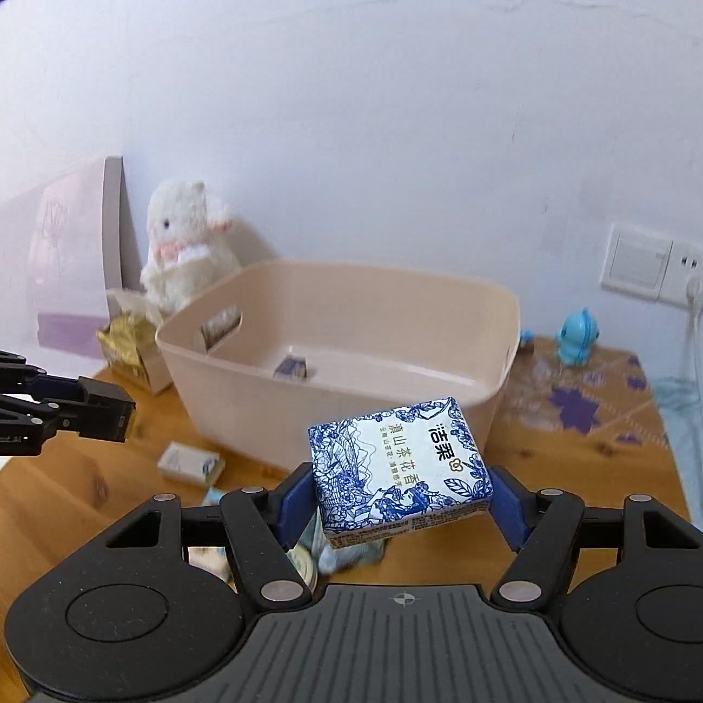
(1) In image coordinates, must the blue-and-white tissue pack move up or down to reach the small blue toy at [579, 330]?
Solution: up
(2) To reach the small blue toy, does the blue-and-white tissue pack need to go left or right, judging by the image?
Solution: right
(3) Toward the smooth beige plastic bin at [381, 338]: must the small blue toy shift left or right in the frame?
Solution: left
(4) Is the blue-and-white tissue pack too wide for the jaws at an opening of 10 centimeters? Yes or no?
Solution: no
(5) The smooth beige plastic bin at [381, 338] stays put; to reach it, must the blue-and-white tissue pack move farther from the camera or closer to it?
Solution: farther
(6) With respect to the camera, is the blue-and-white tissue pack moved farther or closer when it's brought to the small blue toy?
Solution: farther
